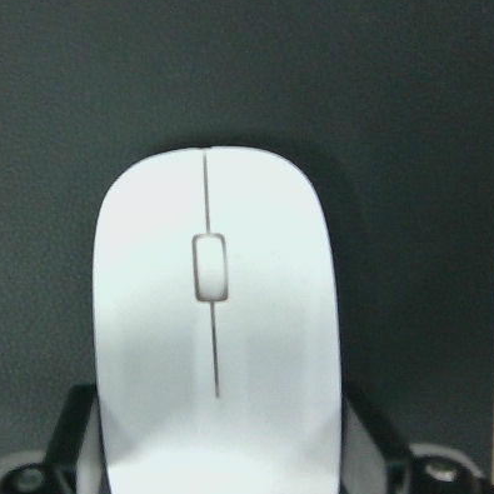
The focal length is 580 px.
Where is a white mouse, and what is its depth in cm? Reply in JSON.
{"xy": [218, 334], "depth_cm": 13.7}
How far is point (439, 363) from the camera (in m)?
0.158
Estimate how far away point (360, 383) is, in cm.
16.0
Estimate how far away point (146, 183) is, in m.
0.140
